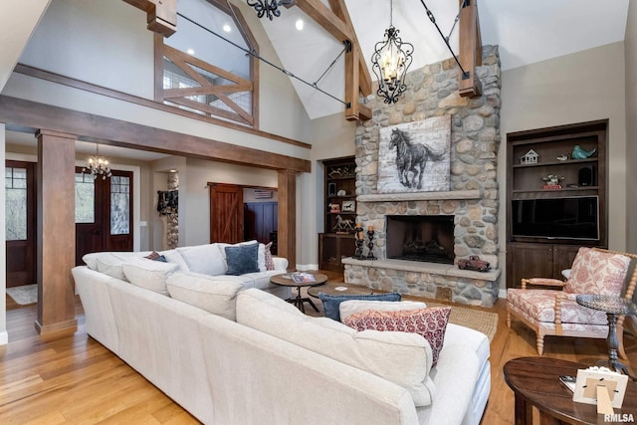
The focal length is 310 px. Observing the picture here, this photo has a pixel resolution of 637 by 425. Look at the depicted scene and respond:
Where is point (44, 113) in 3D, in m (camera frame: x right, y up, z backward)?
(-2.99, 1.08, -3.35)

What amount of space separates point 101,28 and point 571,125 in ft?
20.7

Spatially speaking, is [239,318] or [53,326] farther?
[53,326]

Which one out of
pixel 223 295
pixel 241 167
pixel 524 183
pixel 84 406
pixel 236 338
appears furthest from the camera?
pixel 241 167

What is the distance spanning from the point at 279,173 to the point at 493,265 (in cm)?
437

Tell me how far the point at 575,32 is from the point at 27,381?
695 cm

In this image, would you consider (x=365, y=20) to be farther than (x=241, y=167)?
No

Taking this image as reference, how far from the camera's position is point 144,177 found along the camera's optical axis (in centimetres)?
723

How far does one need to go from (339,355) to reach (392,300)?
64cm

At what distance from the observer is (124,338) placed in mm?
2572

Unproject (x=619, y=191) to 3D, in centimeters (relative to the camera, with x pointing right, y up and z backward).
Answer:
(387, 27, -395)

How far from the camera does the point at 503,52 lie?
4.54 m

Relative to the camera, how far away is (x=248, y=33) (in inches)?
230

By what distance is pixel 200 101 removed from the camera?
5074 millimetres

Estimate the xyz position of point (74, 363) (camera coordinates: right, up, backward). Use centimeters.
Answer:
(-216, -134, -271)

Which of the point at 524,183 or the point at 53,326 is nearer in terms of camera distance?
the point at 53,326

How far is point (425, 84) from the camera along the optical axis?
512cm

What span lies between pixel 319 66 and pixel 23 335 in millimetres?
5954

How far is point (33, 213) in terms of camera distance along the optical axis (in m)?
5.59

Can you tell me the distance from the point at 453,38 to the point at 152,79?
14.8ft

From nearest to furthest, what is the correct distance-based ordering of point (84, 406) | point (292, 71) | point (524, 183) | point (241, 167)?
1. point (84, 406)
2. point (524, 183)
3. point (292, 71)
4. point (241, 167)

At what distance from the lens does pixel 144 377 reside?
8.07ft

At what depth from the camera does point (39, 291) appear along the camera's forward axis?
340cm
